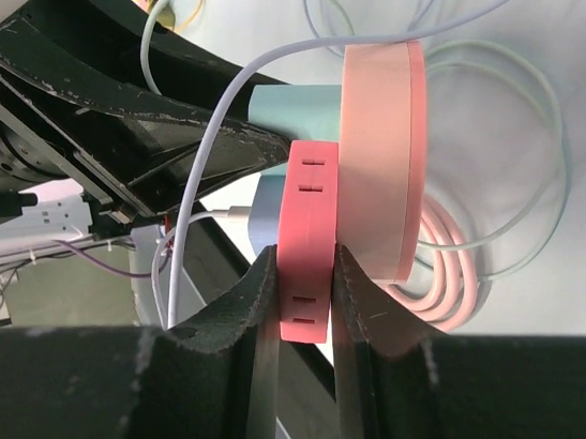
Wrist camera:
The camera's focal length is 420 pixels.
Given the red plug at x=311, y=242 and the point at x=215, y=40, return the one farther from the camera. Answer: The point at x=215, y=40
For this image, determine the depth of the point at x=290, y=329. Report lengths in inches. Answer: Around 6.0 in
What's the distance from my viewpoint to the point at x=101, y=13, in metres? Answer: Around 0.190 m
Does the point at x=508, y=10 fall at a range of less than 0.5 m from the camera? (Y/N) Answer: Y
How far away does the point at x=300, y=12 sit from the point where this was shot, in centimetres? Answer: Around 37.3 cm
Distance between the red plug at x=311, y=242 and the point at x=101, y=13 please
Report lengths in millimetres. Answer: Around 141 mm
